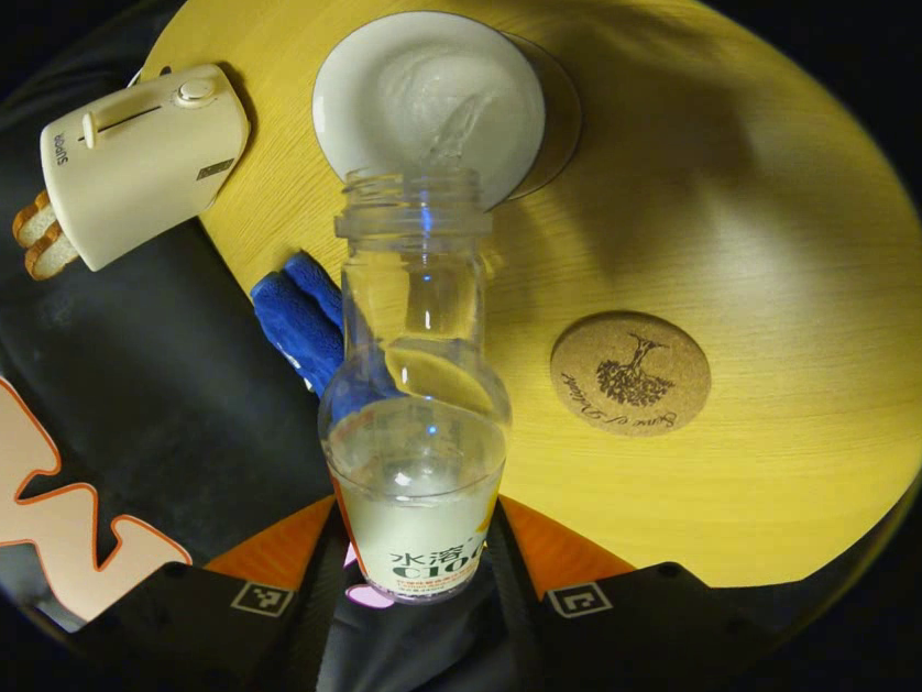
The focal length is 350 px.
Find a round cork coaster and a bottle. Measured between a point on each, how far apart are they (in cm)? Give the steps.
Round cork coaster: pixel (628, 366), depth ~ 15.8 cm
Bottle: pixel (414, 405), depth ~ 8.8 cm
Difference in the image plane ~ 10.8 cm
Depth difference = 15.8 - 8.8 = 7.0 cm
Distance = sqrt(difference in the image plane**2 + depth difference**2) = sqrt(10.8**2 + 7.0**2) = 12.9 cm
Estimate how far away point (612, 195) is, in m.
0.111
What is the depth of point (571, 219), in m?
0.130
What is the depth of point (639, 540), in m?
0.260
